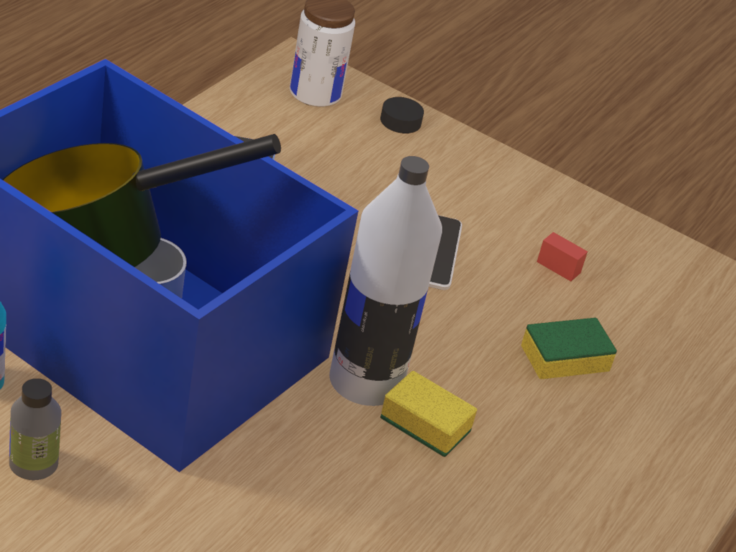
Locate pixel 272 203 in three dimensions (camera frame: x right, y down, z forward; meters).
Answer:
(-0.107, -0.082, 1.801)

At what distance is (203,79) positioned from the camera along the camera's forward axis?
11.451ft

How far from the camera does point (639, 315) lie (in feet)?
6.661

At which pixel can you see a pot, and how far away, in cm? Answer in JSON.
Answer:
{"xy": [129, 204], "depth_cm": 174.1}

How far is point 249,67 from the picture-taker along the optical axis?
2320 millimetres

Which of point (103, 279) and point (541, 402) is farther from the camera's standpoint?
point (541, 402)

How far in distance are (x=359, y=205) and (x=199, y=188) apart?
30.7 cm

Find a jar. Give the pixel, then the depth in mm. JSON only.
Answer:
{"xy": [322, 52], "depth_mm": 2207}

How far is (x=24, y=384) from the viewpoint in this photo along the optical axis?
1612 mm

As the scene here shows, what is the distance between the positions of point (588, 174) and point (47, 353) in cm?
191.4

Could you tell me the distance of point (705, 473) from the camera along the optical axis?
183.1cm

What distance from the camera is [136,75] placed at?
11.348 feet

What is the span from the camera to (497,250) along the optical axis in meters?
2.086

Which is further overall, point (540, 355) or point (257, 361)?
point (540, 355)

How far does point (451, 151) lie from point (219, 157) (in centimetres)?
60.0

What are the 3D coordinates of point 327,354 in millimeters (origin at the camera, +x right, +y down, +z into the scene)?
(-47, 92, 1867)

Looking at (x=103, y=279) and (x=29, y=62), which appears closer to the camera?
(x=103, y=279)

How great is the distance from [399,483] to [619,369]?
0.357m

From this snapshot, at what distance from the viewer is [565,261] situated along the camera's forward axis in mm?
2051
